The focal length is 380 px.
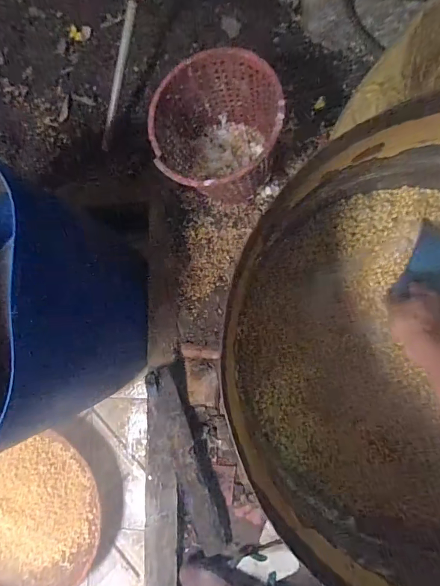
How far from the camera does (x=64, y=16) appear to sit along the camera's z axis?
3.774ft

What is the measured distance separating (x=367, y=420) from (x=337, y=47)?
945 millimetres

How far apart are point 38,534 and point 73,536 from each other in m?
0.11

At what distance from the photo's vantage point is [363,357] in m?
0.68

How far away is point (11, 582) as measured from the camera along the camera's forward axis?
118.9 centimetres

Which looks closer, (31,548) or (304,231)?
(304,231)

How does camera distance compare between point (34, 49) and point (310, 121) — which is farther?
point (34, 49)

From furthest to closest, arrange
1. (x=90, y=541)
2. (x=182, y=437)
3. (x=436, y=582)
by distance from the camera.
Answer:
(x=90, y=541) → (x=182, y=437) → (x=436, y=582)

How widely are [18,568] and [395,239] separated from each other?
1.46 m

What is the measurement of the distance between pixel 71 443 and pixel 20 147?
93.6 centimetres

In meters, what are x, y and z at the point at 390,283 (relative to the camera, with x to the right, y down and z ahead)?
(0.293, -0.017, 0.654)

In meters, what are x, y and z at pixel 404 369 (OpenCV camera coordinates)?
(0.321, 0.133, 0.660)

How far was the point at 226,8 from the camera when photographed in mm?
1062

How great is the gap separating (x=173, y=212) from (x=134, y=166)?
0.19m

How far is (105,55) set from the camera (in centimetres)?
112.4

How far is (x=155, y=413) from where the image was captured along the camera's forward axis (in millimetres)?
993

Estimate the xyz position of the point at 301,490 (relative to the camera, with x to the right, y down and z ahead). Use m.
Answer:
(0.138, 0.333, 0.633)

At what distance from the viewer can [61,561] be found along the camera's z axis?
3.854 feet

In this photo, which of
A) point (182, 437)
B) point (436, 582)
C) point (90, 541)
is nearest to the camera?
point (436, 582)

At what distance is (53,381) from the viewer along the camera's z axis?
933mm

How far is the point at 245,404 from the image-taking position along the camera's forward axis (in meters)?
0.66

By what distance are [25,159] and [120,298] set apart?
521mm

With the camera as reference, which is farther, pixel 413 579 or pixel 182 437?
pixel 182 437
